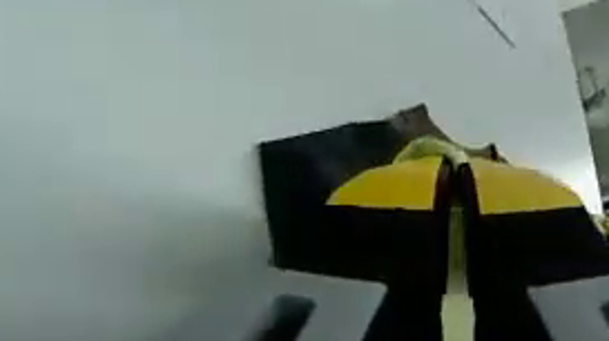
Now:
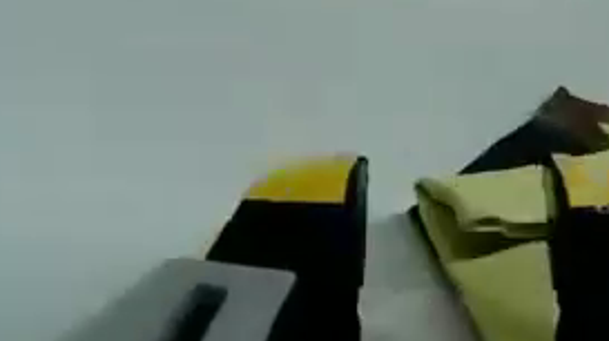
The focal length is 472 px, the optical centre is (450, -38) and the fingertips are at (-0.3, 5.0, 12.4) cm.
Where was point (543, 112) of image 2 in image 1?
[401, 120]
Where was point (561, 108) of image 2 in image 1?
[417, 123]
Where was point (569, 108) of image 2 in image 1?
[425, 126]
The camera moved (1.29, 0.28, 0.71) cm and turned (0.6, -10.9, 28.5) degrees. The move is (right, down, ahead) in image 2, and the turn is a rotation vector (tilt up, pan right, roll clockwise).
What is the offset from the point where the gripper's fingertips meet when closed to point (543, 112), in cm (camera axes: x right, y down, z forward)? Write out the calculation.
In image 1: (401, 120)
Lens distortion: too large to triangulate
Estimated depth ≈ 22.6 cm
Right of the camera ≈ 4.7 cm
Down from the camera ≈ 7.6 cm
Offset = (right, down, depth) - fingertips = (4.7, 7.6, 22.6) - (-0.3, 5.0, 12.4) = (5.0, 2.6, 10.2) cm
Between the fingers? no
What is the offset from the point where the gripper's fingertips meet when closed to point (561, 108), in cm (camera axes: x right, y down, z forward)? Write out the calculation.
In image 1: (417, 123)
Lens distortion: too large to triangulate
Estimated depth ≈ 23.6 cm
Right of the camera ≈ 5.8 cm
Down from the camera ≈ 7.7 cm
Offset = (right, down, depth) - fingertips = (5.8, 7.7, 23.6) - (-0.3, 5.0, 12.4) = (6.1, 2.7, 11.2) cm
Between the fingers? no
